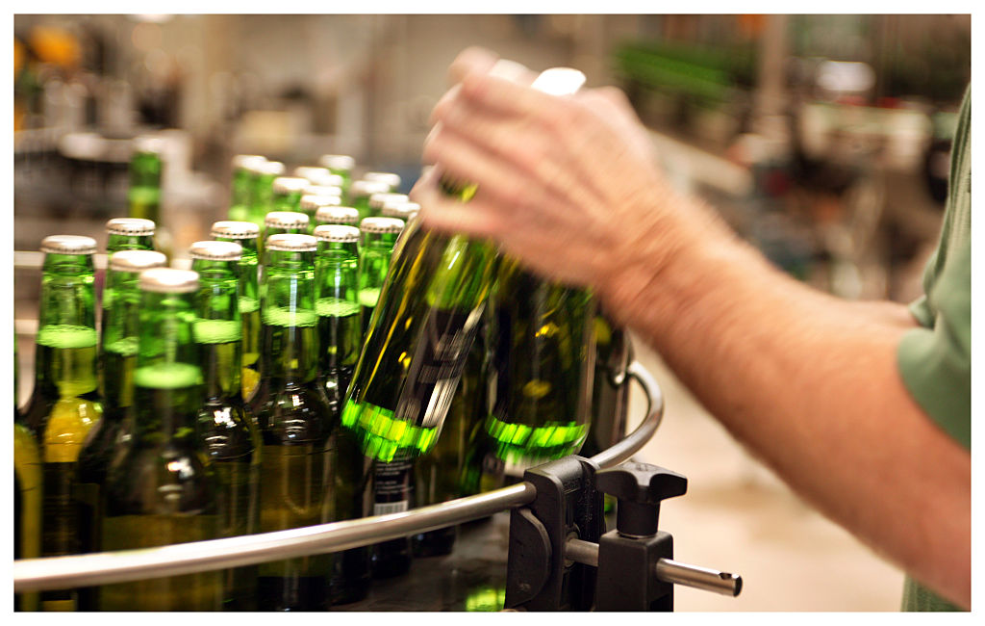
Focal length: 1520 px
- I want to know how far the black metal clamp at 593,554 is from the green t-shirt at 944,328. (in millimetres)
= 285
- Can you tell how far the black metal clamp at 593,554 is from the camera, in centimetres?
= 106.3
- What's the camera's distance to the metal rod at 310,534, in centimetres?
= 96.3
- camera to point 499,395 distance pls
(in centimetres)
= 129.5
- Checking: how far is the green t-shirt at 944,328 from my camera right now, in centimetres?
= 96.6
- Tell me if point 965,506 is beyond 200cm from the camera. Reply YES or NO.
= NO.
